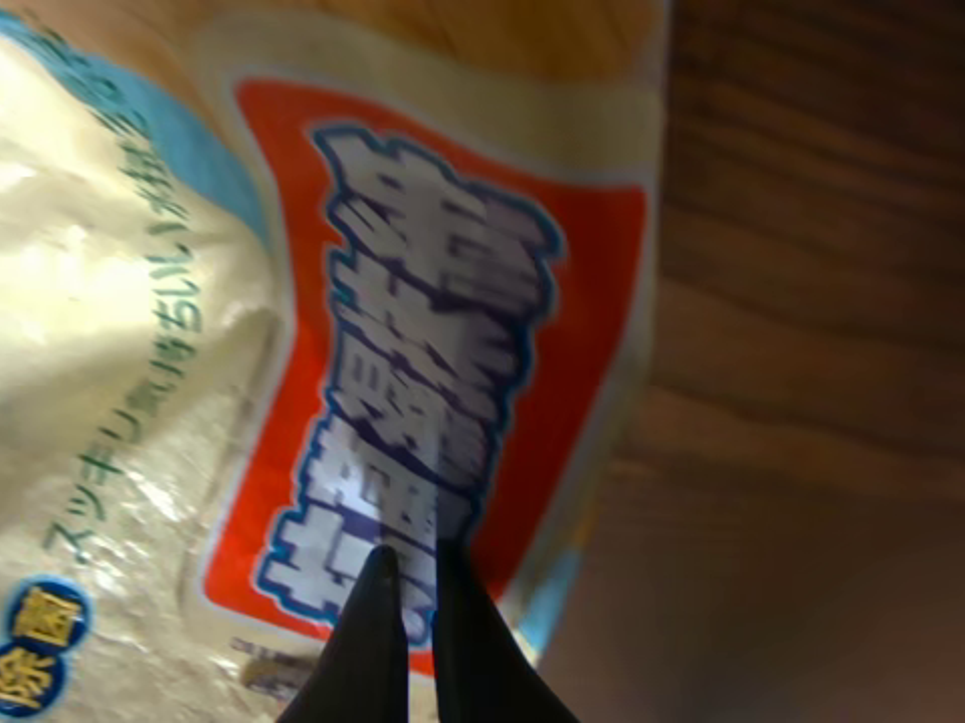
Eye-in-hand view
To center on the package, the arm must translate left.
